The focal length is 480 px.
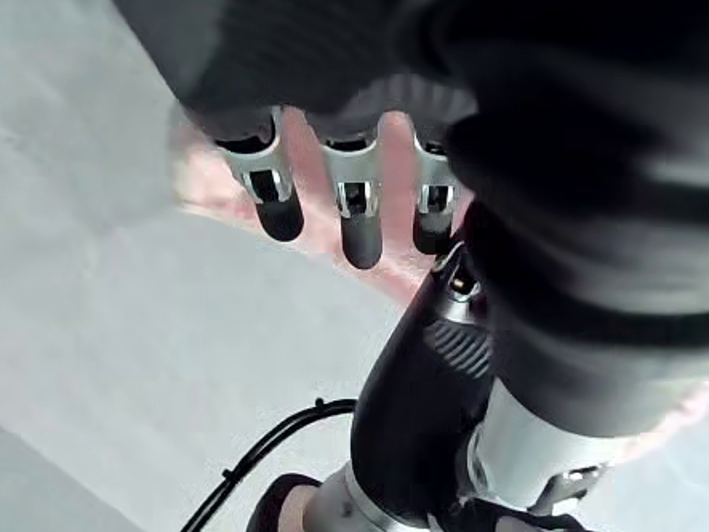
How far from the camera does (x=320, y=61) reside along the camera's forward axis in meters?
0.083

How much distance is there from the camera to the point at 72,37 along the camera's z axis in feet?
1.503

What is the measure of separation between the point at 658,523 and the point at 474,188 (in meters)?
0.446

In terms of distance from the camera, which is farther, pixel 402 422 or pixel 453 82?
pixel 402 422

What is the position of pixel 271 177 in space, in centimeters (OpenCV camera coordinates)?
(-2.8, -3.0, 17.9)

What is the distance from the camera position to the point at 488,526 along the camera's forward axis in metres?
0.147

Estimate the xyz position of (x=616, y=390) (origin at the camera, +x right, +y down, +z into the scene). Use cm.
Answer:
(5.1, 2.4, 8.6)

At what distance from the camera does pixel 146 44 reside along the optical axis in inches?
4.03

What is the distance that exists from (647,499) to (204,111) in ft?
1.432

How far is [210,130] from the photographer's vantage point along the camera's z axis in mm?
120

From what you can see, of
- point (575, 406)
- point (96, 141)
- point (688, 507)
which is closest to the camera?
point (575, 406)

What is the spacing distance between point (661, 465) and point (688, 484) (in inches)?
1.05

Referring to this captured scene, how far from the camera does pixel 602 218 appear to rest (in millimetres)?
59

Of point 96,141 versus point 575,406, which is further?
point 96,141

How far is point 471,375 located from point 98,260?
1.732 ft

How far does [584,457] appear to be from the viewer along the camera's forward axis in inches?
4.34

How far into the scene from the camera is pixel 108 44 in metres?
0.442

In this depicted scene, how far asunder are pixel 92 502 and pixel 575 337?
840 mm

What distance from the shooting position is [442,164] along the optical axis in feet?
0.487

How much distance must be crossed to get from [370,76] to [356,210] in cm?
14.0

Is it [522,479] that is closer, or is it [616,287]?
[616,287]

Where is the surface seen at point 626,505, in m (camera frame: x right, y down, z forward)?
(0.235, 0.207, 0.373)

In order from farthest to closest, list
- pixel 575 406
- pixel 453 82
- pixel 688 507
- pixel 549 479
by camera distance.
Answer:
1. pixel 688 507
2. pixel 549 479
3. pixel 575 406
4. pixel 453 82
